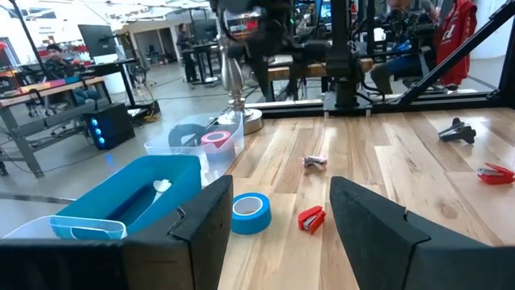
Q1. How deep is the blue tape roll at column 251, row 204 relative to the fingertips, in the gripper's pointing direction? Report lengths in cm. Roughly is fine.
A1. Approx. 23 cm.

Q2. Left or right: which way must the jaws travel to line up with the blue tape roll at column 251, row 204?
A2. Left.

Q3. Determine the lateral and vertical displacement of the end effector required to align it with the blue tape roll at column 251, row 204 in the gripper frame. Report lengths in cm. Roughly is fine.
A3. Left by 2 cm and down by 15 cm.

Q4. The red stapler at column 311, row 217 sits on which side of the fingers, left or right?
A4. Right.

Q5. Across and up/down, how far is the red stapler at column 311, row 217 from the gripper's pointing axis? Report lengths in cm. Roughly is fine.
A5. Right by 6 cm and down by 15 cm.

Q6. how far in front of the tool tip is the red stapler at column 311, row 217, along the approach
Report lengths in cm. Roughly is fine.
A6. Approx. 20 cm.

